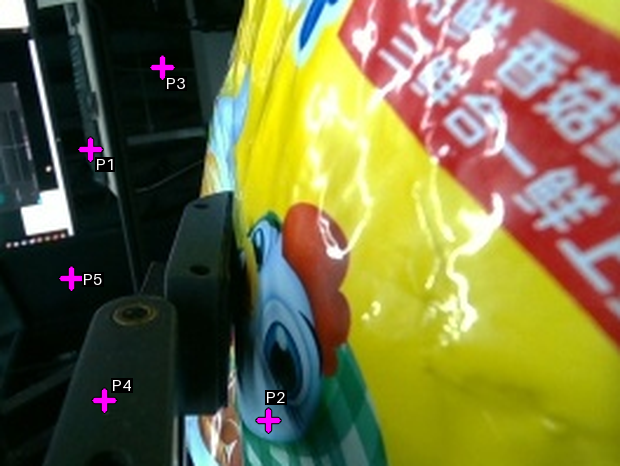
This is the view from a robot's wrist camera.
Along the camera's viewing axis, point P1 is 162 cm out.
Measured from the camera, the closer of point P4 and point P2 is point P4.
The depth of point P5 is 170 cm.
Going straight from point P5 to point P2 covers 182 cm.
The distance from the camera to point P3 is 194 cm.
